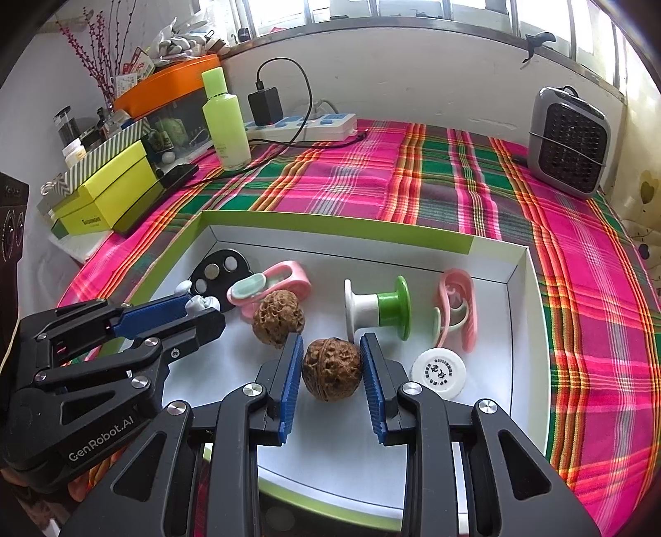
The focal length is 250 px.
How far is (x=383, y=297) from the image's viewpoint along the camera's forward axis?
4.71 inches

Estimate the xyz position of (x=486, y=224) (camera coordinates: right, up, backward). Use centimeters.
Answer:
(13.4, 4.5, -18.4)

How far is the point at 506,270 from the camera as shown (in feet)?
0.43

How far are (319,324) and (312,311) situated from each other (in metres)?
0.01

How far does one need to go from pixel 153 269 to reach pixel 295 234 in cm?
10.8

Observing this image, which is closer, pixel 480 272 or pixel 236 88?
pixel 480 272

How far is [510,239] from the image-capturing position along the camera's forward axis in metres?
0.17

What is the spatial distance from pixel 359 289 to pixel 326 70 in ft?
1.63

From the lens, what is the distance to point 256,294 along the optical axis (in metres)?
0.14

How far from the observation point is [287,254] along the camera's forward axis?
187 millimetres

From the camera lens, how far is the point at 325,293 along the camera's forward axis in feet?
0.53

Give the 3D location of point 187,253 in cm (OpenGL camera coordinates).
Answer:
(-11.3, 1.9, -18.2)

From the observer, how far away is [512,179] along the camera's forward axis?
229 millimetres

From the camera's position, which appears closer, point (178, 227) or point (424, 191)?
point (424, 191)

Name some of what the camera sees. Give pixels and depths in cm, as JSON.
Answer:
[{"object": "green bottle", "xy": [225, 120], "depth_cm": 26.8}, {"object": "plaid cloth", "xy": [455, 178], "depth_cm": 23.4}, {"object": "white box", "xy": [339, 231], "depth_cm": 16.0}, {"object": "white cap", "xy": [438, 370], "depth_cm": 10.0}, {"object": "green-and-white spool", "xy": [378, 308], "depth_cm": 11.8}, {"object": "walnut", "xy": [331, 369], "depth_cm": 10.1}]

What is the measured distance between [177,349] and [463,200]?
24.6 cm

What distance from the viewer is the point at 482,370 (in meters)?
0.11

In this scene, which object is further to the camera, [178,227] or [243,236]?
[178,227]
